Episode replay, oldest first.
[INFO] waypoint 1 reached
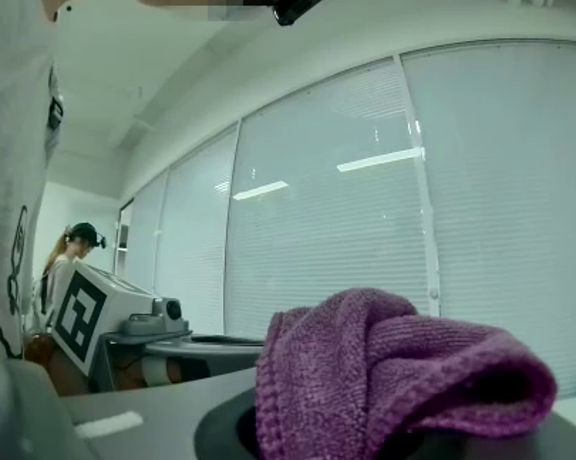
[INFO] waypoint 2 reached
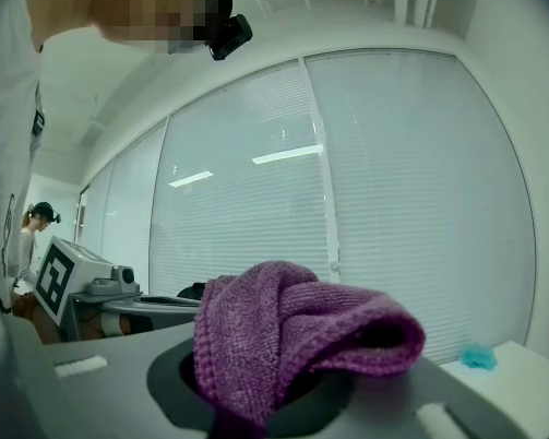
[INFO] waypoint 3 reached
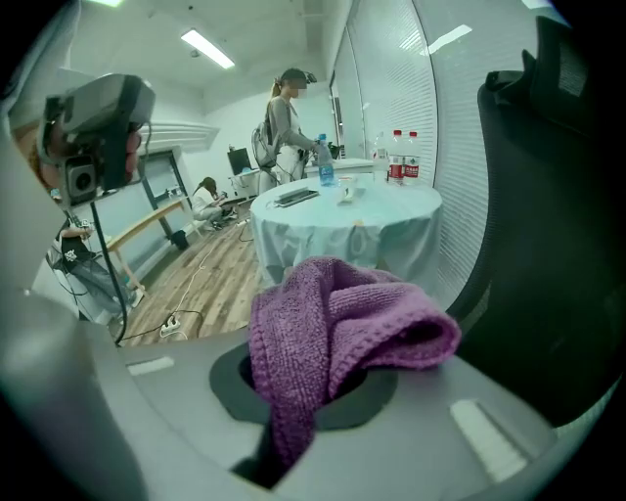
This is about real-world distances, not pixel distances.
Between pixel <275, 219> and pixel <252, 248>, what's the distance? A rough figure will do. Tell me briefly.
About 141 cm.
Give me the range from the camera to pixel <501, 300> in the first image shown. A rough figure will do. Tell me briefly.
46 cm.
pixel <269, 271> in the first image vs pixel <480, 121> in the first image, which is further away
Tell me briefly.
It would be pixel <269, 271> in the first image.
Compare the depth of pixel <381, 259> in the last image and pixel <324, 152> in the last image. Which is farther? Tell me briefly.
Pixel <324, 152> in the last image.
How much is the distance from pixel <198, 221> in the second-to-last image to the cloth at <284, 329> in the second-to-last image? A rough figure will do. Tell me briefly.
86 cm
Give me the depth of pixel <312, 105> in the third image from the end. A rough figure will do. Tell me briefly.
115 cm, roughly.
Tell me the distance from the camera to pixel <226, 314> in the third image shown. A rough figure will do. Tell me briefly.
About 96 cm from the camera.
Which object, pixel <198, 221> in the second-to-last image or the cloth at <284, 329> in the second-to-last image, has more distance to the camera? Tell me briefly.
Pixel <198, 221> in the second-to-last image lies farther out.
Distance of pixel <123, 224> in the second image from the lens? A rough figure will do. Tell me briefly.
I'd estimate 109 cm.
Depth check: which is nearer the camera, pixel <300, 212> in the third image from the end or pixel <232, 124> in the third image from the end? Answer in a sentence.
Pixel <300, 212> in the third image from the end is closest.
